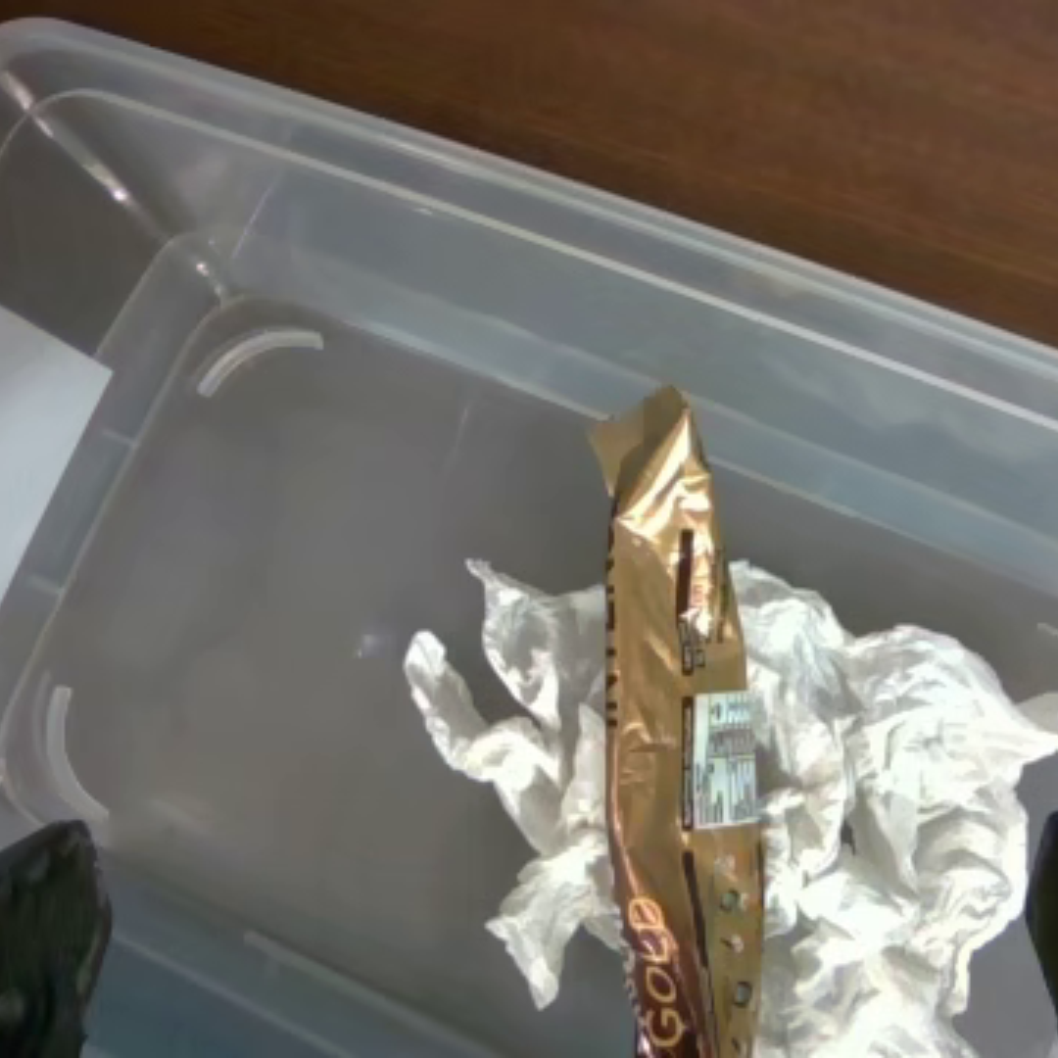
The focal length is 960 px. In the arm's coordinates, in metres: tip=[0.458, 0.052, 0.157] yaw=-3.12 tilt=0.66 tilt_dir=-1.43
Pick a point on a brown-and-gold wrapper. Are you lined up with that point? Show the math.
Brown-and-gold wrapper: pixel (680, 765)
Going straight down, the gripper lands at: (615, 792)
Error right in the image ≈ 0.014 m
Error up in the image ≈ 0.006 m
Image right, in the arm's axes = (cos(yaw), sin(yaw)) = (cos(-3.12), sin(-3.12)) = (-1.000, -0.022)
Image up, in the arm's axes = (-sin(yaw), cos(yaw)) = (0.022, -1.000)
Move = error right · image right + error up · image up = 0.014 · (-1.000, -0.022) + 0.006 · (0.022, -1.000) = (-0.014, -0.006) m
Goal = tip + move = (0.458, 0.052) + (-0.014, -0.006) = (0.444, 0.046) m
Length of the move = √((-0.014)² + (-0.006)²) = 0.015 m
Lined up (within 0.02 m)? 0.015 < 0.02, so yes
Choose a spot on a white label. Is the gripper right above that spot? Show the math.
White label: pixel (727, 803)
Going straight down, the gripper lands at: (615, 792)
Error right in the image ≈ 0.024 m
Error up in the image ≈ -0.003 m
Image right, in the arm's axes = (cos(yaw), sin(yaw)) = (cos(-3.12), sin(-3.12)) = (-1.000, -0.022)
Image up, in the arm's axes = (-sin(yaw), cos(yaw)) = (0.022, -1.000)
Move = error right · image right + error up · image up = 0.024 · (-1.000, -0.022) + (-0.003) · (0.022, -1.000) = (-0.024, 0.002) m
Goal = tip + move = (0.458, 0.052) + (-0.024, 0.002) = (0.434, 0.054) m
Length of the move = √((-0.024)² + 0.002²) = 0.024 m
Lined up (within 0.02 m)? 0.024 ≥ 0.02, so no
